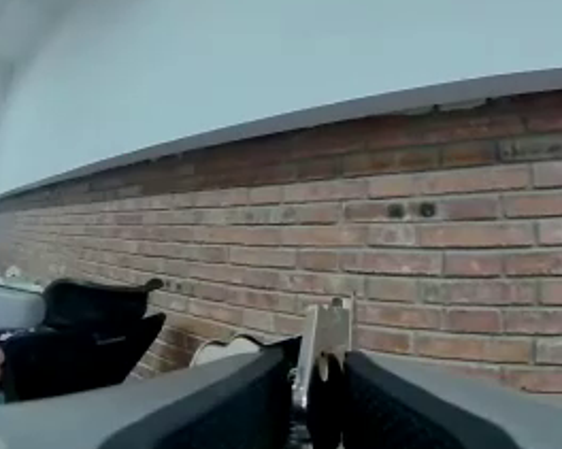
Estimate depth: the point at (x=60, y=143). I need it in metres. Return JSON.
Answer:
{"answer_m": 1.591}
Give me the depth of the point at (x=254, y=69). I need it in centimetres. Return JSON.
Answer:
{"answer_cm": 78.9}
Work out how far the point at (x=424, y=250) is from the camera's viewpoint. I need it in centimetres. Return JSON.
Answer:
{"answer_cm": 64.1}
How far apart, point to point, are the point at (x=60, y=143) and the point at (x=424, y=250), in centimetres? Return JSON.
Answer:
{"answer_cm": 186.4}
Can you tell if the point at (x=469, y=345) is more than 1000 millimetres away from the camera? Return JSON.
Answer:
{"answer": false}
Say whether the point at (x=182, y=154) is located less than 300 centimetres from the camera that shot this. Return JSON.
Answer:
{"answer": true}
